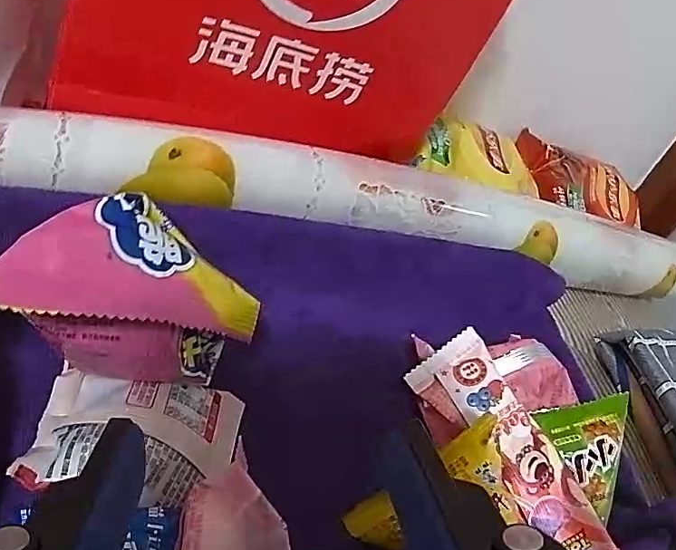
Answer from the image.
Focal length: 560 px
### Which is nearest the camera out of the surface at 129,145 and the surface at 128,443?
The surface at 128,443

### Which is nearest the camera out of the surface at 37,354 and the surface at 185,53?
The surface at 37,354

### Which is nearest the camera out of the surface at 369,535 and the surface at 336,371?
The surface at 369,535

### Estimate the distance from the camera to the surface at 297,548.
0.189 metres

